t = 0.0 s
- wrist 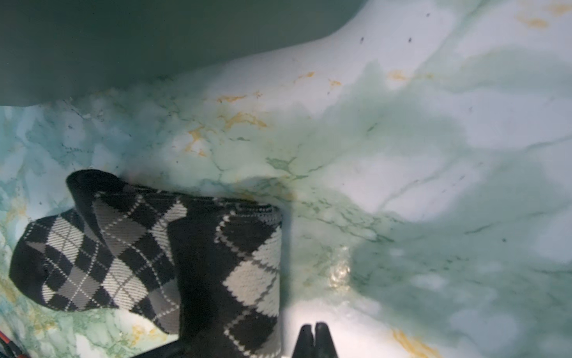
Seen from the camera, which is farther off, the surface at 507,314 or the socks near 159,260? The socks near 159,260.
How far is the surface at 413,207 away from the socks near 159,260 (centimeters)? Roughly 14.4 centimeters.
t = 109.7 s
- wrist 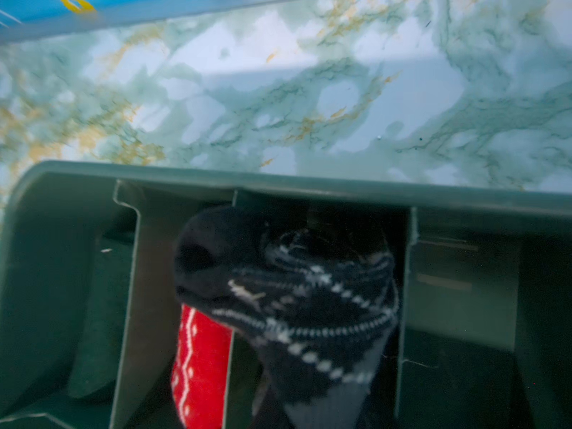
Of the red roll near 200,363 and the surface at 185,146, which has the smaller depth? The red roll near 200,363.
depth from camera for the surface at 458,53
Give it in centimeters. Roughly 12.5 centimeters.
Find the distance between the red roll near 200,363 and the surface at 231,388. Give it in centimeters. Roughly 2.1 centimeters.
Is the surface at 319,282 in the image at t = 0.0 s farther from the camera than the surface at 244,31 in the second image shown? Nope.
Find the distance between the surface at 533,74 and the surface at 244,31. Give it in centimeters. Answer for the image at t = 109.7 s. Roughly 19.2 centimeters.
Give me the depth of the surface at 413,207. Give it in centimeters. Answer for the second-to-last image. Roughly 9.6 centimeters.
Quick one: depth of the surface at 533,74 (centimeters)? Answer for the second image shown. Roughly 10.9 centimeters.
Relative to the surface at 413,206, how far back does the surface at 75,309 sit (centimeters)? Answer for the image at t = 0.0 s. Roughly 12.2 centimeters.
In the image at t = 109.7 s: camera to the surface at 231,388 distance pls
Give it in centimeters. Roughly 10.2 centimeters.
